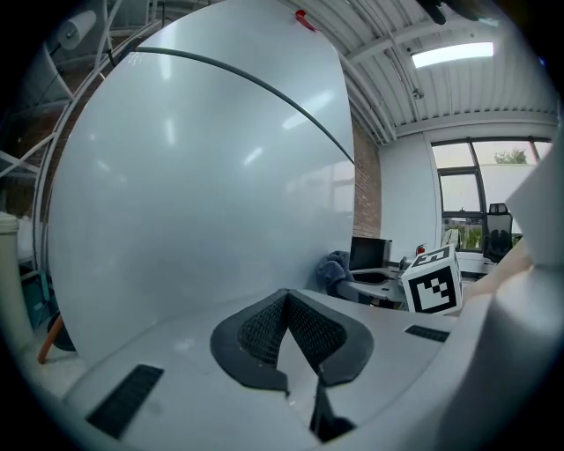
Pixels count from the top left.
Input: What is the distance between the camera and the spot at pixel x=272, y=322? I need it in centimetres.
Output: About 8.4 centimetres.
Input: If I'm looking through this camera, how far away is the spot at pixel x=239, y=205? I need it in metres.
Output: About 0.136 metres.
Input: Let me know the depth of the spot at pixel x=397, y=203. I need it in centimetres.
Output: About 215.0 centimetres.
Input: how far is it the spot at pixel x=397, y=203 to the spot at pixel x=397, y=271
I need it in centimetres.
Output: About 283.5 centimetres.
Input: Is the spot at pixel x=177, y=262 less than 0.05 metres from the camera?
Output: No.
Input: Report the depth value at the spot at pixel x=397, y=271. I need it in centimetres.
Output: About 19.1 centimetres.
